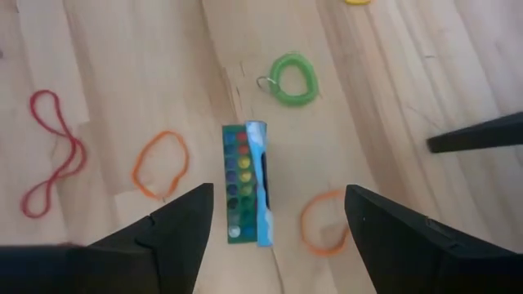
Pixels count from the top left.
Along the line the hand is pointing, how far ahead of the fingertips does the upright crayon box at 244,184 lie?
[a] 6.6 cm [b] 4.3 cm

[b]

How far do I need to slide sideways to line up with the upright crayon box at 244,184, in centimetres?

Left by 1.9 cm

